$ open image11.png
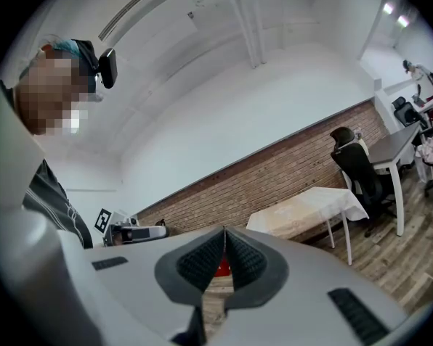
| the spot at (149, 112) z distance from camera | 1.98 metres |
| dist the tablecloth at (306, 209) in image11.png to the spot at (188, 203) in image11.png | 1.62 metres |
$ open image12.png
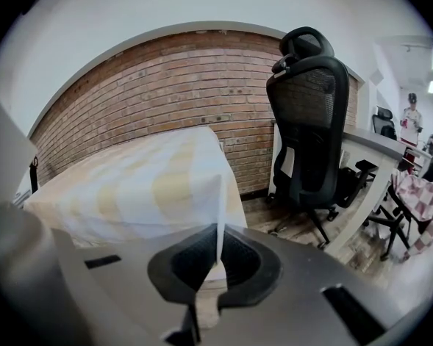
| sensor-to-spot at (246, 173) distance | 0.97 metres |
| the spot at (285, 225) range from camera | 0.76 metres |
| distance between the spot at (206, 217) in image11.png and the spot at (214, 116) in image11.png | 1.55 metres |
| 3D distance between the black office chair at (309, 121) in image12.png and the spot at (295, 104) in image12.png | 0.10 metres |
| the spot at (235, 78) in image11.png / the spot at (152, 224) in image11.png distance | 3.30 metres |
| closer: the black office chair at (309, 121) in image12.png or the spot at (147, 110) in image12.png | the black office chair at (309, 121) in image12.png |
